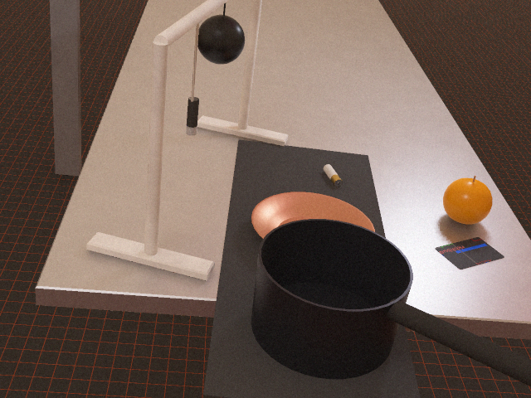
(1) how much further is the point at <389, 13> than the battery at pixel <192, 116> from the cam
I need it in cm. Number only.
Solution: 361.2
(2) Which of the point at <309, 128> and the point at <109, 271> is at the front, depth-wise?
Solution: point at <109, 271>
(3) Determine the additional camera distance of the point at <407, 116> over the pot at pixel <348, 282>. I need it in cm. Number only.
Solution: 52.7
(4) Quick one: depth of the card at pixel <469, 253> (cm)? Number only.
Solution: 100.0
